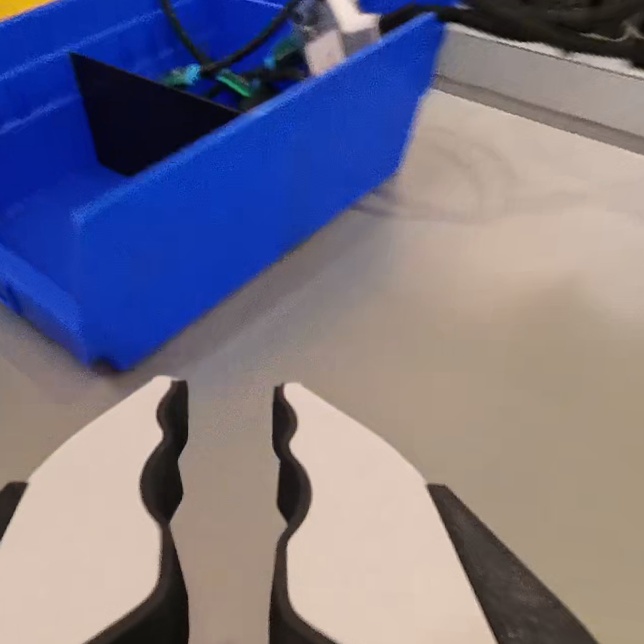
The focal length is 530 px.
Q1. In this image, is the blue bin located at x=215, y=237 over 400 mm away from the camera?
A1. no

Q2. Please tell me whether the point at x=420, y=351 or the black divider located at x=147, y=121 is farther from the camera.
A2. the black divider located at x=147, y=121

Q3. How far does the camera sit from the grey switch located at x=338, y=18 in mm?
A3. 385 mm

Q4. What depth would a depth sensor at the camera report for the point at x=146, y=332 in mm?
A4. 271 mm

